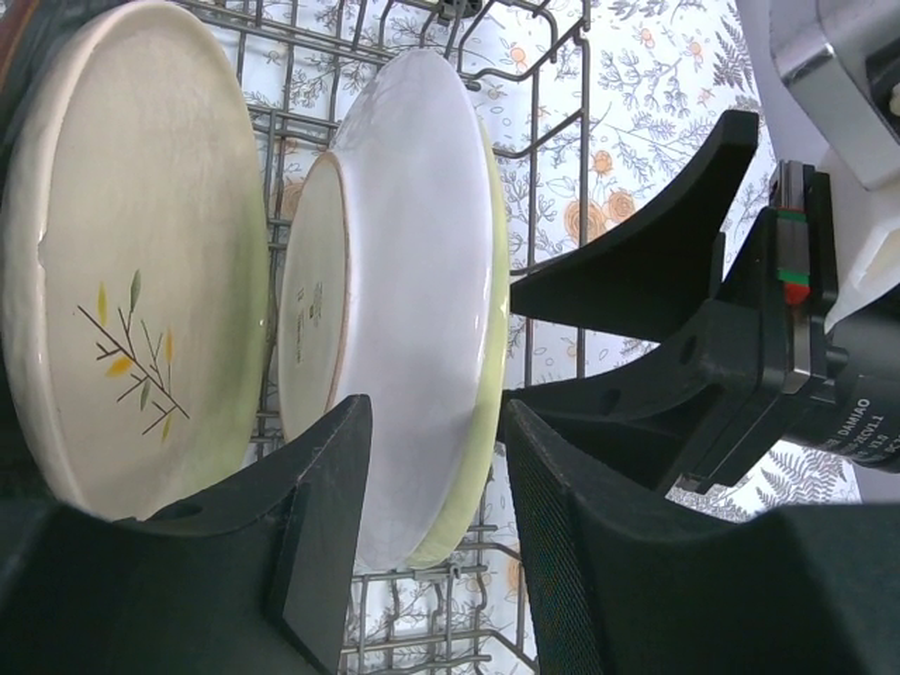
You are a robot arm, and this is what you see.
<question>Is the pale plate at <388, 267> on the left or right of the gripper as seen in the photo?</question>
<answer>Left</answer>
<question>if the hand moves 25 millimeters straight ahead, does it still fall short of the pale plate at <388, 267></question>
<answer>Yes</answer>
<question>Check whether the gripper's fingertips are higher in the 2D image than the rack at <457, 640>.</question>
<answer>Yes</answer>
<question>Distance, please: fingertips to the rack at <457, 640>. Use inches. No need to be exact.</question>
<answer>Around 11 inches</answer>
